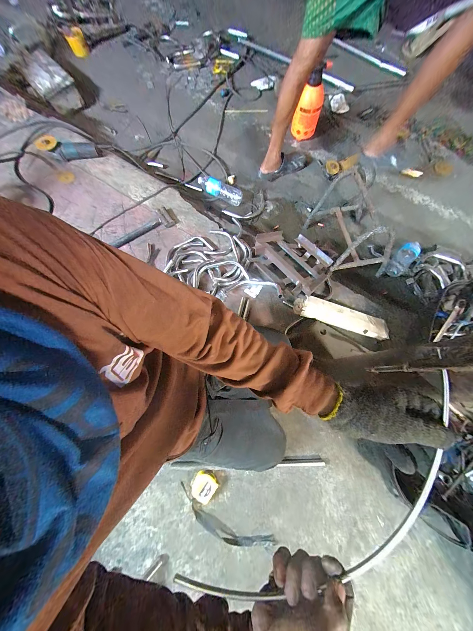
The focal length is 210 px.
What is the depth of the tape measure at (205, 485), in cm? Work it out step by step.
Edge pixels: (212, 472), (194, 500)
Real size ≈ 10.0 cm
Apparent size = √((212 - 194)² + (500 - 472)²) = 33 px
Distance from the camera = focal length · real size / apparent size = 210 · 10.0 / 33 = 63.6 cm
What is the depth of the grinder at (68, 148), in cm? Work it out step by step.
Edge pixels: (33, 143), (103, 155)
Real size ≈ 34.8 cm
Apparent size = √((103 - 33)² + (155 - 143)²) = 71 px
Distance from the camera = focal length · real size / apparent size = 210 · 34.8 / 71 = 102.9 cm
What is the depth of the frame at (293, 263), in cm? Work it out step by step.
Edge pixels: (255, 237), (327, 280)
Real size ≈ 34.9 cm
Apparent size = √((327 - 255)² + (280 - 237)²) = 84 px
Distance from the camera = focal length · real size / apparent size = 210 · 34.9 / 84 = 87.2 cm
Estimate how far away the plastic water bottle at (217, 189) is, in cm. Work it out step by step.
Edge pixels: (197, 180), (242, 199)
Real size ≈ 27.1 cm
Apparent size = √((242 - 197)² + (199 - 180)²) = 49 px
Distance from the camera = focal length · real size / apparent size = 210 · 27.1 / 49 = 116.1 cm
